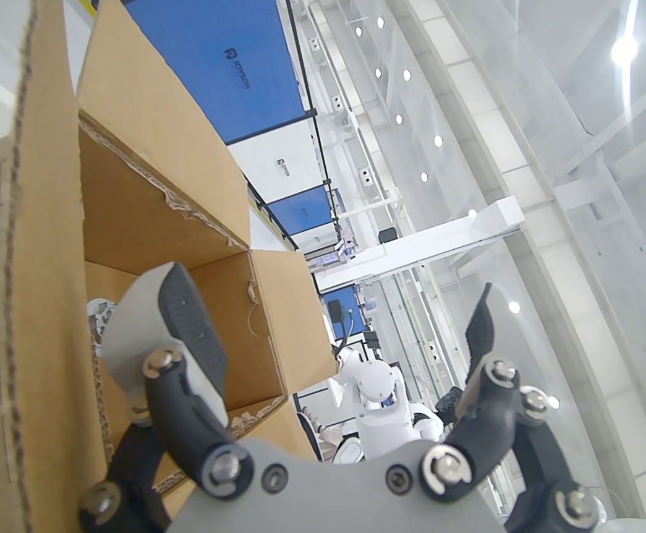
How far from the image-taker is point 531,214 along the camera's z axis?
4404 millimetres

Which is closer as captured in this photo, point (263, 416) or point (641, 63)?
point (263, 416)

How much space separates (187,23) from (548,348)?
20.538 ft

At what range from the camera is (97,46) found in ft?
0.660

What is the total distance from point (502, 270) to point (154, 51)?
6262 mm

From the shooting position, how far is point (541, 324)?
4.774 m

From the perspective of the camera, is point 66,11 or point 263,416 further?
point 66,11

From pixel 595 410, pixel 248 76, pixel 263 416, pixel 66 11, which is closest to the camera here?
pixel 263 416

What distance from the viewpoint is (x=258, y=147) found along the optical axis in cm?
314.2

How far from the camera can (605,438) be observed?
4.077 meters

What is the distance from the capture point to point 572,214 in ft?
13.919

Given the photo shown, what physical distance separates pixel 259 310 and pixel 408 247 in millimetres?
5444

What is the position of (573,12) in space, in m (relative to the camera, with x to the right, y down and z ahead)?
(3.249, -3.345, 3.360)

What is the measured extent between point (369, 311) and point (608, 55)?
6.131 metres

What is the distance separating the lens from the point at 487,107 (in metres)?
4.865

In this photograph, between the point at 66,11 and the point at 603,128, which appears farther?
the point at 603,128

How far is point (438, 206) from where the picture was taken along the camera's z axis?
6736mm

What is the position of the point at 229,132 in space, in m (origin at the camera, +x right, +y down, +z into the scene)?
(-0.901, -1.292, 2.871)

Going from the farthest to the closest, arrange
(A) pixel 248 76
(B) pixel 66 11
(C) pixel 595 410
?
(C) pixel 595 410 → (A) pixel 248 76 → (B) pixel 66 11

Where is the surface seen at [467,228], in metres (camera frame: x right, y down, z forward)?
(2.610, -0.689, 5.216)

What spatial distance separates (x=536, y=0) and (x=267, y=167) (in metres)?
4.536

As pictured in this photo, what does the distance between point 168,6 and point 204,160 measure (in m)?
2.237

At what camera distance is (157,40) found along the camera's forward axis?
77.08 inches
